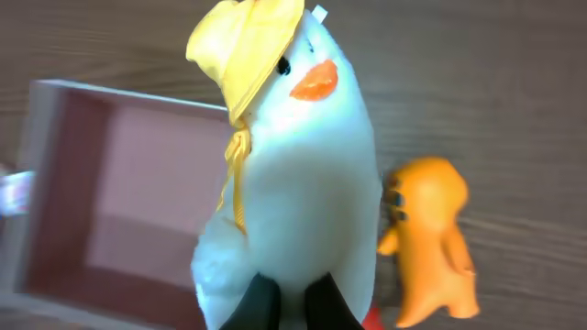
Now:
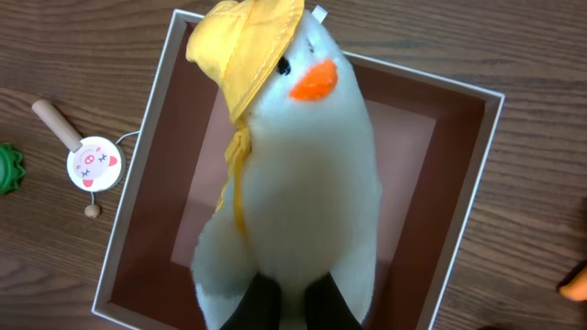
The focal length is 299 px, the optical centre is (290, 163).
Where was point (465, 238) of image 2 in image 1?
hidden
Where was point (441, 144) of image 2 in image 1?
hidden
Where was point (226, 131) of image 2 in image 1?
[120, 157]
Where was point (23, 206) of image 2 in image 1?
out of view
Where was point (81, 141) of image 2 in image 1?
[9, 177]
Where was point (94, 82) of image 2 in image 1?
[19, 130]
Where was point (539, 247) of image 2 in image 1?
hidden
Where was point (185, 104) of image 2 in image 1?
[72, 141]
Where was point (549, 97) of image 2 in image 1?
hidden
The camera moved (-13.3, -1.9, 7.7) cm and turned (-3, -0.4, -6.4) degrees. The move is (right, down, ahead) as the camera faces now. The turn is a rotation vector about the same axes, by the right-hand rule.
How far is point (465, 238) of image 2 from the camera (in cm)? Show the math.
In image 1: hidden, so can't triangulate
Estimated depth ≈ 24.4 cm
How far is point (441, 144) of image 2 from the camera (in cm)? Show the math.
In image 1: hidden, so can't triangulate
Estimated depth ≈ 21.9 cm
